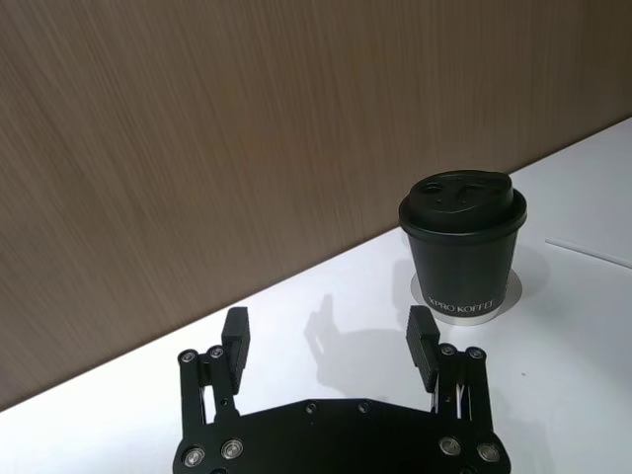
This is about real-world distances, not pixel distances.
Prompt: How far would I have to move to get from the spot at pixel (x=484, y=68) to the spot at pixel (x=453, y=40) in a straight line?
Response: 2 in.

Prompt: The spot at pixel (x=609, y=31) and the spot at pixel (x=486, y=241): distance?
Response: 18 in.

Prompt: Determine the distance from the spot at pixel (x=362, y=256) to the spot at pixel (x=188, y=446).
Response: 13 in.

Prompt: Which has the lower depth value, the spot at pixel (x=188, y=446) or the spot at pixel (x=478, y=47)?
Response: The spot at pixel (x=188, y=446).

